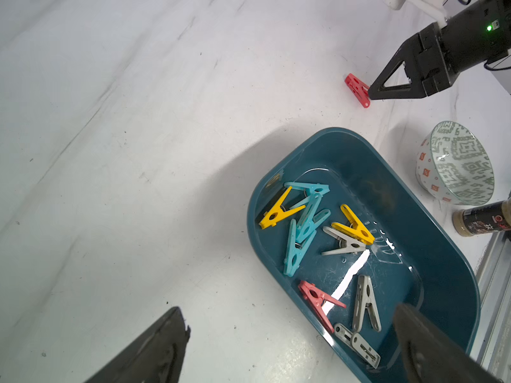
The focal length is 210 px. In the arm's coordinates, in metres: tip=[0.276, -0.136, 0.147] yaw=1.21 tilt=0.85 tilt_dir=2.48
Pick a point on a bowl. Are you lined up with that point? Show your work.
Bowl: at (454, 173)
Where the gripper would land if lowered straight down: (239, 289)
Error right in the image ~ 0.334 m
Error up in the image ~ 0.154 m
Image right, in the arm's axes = (cos(yaw), sin(yaw)) = (cos(1.21), sin(1.21)) = (0.353, 0.936)
Image up, in the arm's axes = (-sin(yaw), cos(yaw)) = (-0.936, 0.353)
Move = error right * image right + error up * image up = 0.334 * (0.353, 0.936) + 0.154 * (-0.936, 0.353) = (-0.026, 0.367) m
New position = tip + move = (0.276, -0.136) + (-0.026, 0.367) = (0.250, 0.231) m
Length of the move = sqrt((-0.026)**2 + 0.367**2) = 0.368 m
Lined up (within 0.02 m)? 0.368 >= 0.02, so no
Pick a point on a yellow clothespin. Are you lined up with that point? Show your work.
Yellow clothespin: at (356, 232)
Where the gripper would land if lowered straight down: (239, 289)
Error right in the image ~ 0.135 m
Error up in the image ~ 0.058 m
Image right, in the arm's axes = (cos(yaw), sin(yaw)) = (cos(1.21), sin(1.21)) = (0.353, 0.936)
Image up, in the arm's axes = (-sin(yaw), cos(yaw)) = (-0.936, 0.353)
Move = error right * image right + error up * image up = 0.135 * (0.353, 0.936) + 0.058 * (-0.936, 0.353) = (-0.007, 0.147) m
New position = tip + move = (0.276, -0.136) + (-0.007, 0.147) = (0.269, 0.011) m
Length of the move = sqrt((-0.007)**2 + 0.147**2) = 0.147 m
Lined up (within 0.02 m)? 0.147 >= 0.02, so no
